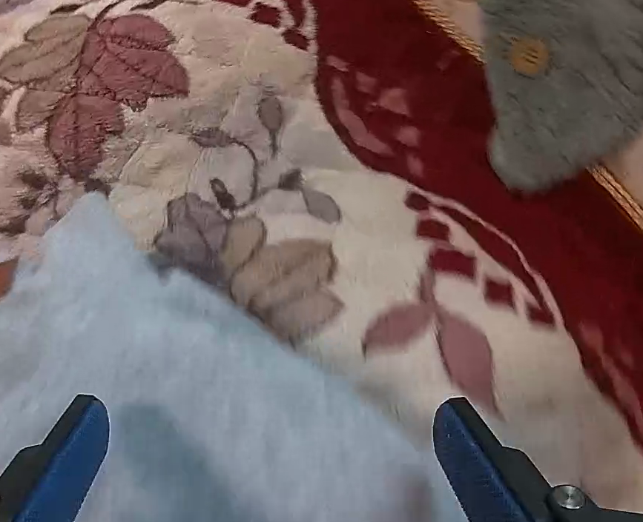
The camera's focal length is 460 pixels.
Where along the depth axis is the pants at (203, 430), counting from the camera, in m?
About 0.119 m from the camera.
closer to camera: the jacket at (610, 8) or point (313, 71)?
The jacket at (610, 8), I think.
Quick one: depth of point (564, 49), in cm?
About 24.2 cm.
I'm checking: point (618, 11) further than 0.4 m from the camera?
No
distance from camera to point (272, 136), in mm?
314 mm or so.
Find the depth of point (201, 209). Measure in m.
Close to 0.284 m.
